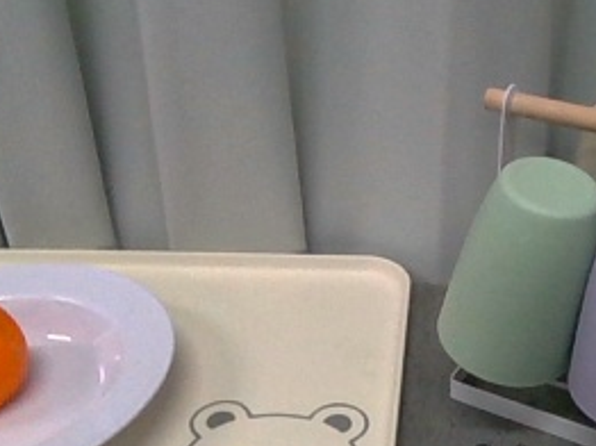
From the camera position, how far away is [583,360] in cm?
44.4

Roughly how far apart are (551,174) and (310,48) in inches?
8.93

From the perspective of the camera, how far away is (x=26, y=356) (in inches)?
22.28

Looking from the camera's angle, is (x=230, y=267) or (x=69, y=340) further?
(x=230, y=267)

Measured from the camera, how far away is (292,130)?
637 mm

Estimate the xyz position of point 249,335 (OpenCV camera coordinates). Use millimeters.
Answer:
(-32, 77, 622)

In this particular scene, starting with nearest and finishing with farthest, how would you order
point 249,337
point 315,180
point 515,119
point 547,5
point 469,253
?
point 469,253
point 515,119
point 547,5
point 249,337
point 315,180

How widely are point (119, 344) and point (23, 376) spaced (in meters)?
0.061

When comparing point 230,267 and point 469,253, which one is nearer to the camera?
point 469,253

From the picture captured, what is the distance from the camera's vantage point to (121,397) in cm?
53.4

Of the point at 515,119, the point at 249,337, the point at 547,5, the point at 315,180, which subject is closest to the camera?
the point at 515,119

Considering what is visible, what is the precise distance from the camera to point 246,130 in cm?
63.2

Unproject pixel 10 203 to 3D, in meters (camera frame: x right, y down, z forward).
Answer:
(-0.211, -0.014, 0.699)

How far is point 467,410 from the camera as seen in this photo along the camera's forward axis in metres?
0.537

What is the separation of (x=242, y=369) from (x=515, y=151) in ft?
0.727

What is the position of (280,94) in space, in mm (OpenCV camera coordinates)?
(-10, -86, 619)

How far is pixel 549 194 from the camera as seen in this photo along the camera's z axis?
44.0 centimetres

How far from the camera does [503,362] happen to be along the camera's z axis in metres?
0.471

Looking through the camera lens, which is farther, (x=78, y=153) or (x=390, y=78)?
(x=78, y=153)

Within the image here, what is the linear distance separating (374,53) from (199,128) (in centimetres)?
13.0

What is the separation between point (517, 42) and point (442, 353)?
0.209m

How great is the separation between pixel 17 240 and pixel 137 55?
0.606ft

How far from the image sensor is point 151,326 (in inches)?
23.29
